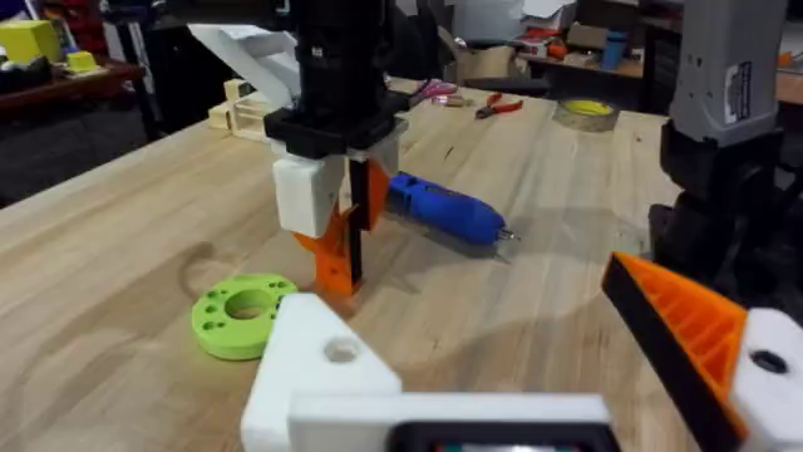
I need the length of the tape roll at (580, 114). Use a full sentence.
In the real world, the longest dimension of the tape roll at (580, 114) is about 10.0 centimetres.
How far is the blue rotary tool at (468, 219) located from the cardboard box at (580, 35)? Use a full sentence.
The estimated distance from the cardboard box at (580, 35) to the blue rotary tool at (468, 219) is 202.3 centimetres.
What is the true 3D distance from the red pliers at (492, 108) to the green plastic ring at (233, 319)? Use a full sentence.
Measured point to point, the red pliers at (492, 108) and the green plastic ring at (233, 319) are 63.5 centimetres apart.
